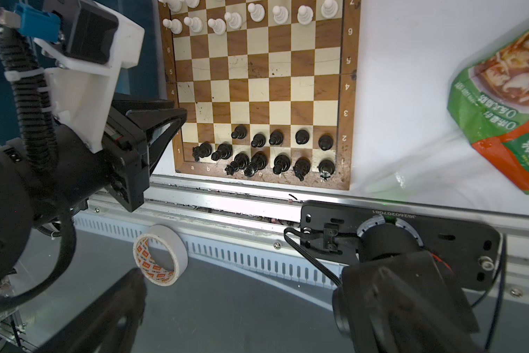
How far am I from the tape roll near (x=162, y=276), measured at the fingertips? 38.2 centimeters
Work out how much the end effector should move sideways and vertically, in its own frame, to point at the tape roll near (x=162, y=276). 16.1 centimeters left; 27.7 centimeters down
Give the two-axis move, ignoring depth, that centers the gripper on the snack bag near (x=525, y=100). 23.0 centimeters right; 3.2 centimeters up
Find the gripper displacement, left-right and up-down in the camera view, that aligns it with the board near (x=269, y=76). 1.6 centimeters right; 3.5 centimeters up
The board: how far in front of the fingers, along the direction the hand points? 21.2 centimeters
